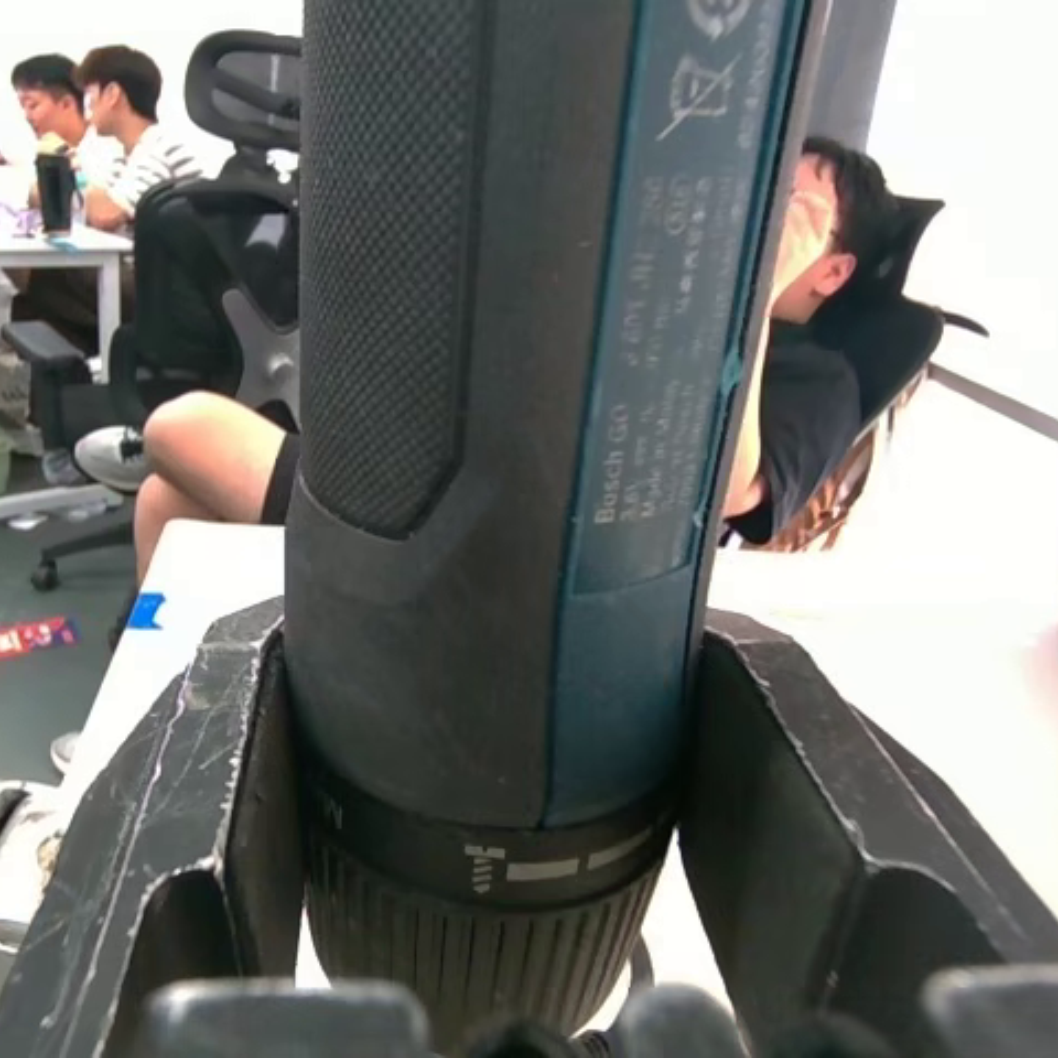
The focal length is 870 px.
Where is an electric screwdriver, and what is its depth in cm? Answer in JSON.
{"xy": [541, 214], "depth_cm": 5.4}
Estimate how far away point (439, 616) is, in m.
0.062
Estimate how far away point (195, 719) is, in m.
0.067
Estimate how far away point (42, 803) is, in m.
0.249
